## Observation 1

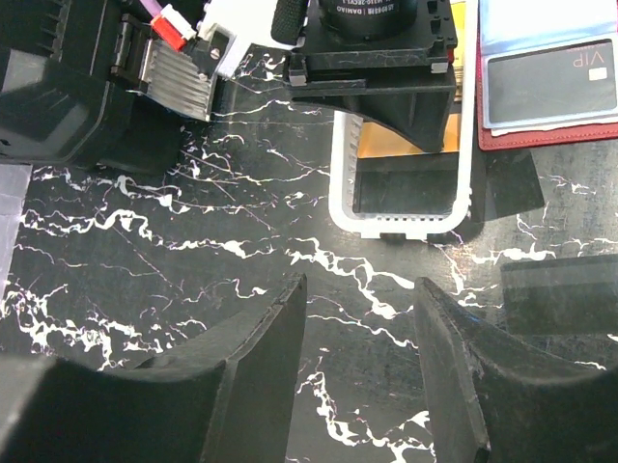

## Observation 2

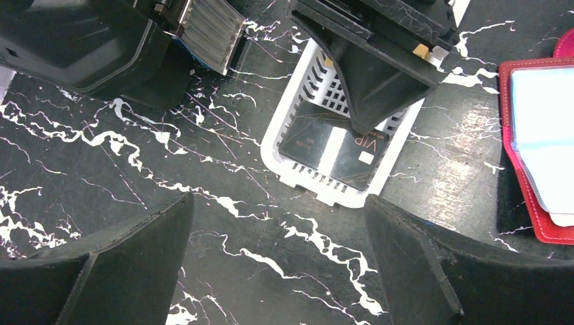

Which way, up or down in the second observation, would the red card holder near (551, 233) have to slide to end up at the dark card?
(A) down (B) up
(B) up
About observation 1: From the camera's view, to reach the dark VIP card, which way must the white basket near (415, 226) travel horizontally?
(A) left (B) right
(B) right
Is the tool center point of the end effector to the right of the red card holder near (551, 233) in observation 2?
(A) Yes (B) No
(B) No
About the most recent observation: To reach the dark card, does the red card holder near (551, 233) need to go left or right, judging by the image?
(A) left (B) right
(A) left
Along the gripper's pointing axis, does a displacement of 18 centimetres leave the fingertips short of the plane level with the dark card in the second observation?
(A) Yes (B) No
(B) No
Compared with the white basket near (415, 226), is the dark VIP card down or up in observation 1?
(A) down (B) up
(B) up
